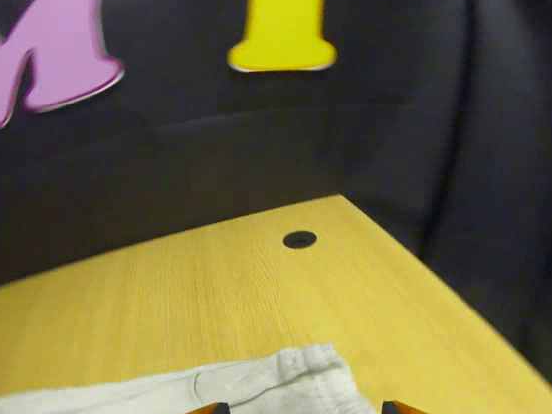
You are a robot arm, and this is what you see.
Operator: What's the depth of point column 164, row 49 in this frame (centimetres)? Digits only.
Robot: 42.6
Operator: Does point column 267, row 255 lie farther from the camera than point column 458, row 412? Write 1 for yes and 0 for no.
Robot: 1
Operator: Depth estimate for point column 147, row 337, please. Measure in centimetres. Digits only.
Robot: 34.9
Operator: quick check: point column 247, row 58 or point column 105, row 396 closer to cam?
Robot: point column 105, row 396
Operator: Distance from point column 458, row 412 to point column 147, row 337 (centimetres)? Digits only.
Robot: 37.1
Operator: How far off is point column 239, row 398 from whoever took this picture (centimetres)? Digits only.
Robot: 25.1
